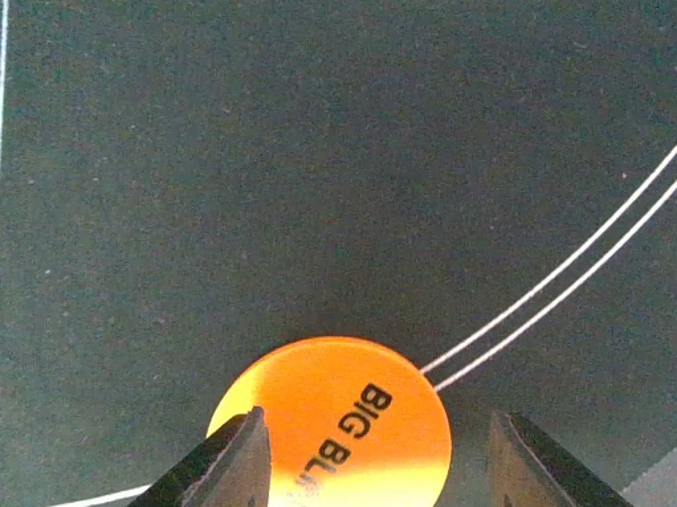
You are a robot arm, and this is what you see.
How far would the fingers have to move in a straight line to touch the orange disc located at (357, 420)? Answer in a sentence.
From the end effector fingertips to the orange disc located at (357, 420) it is 0.3 in.
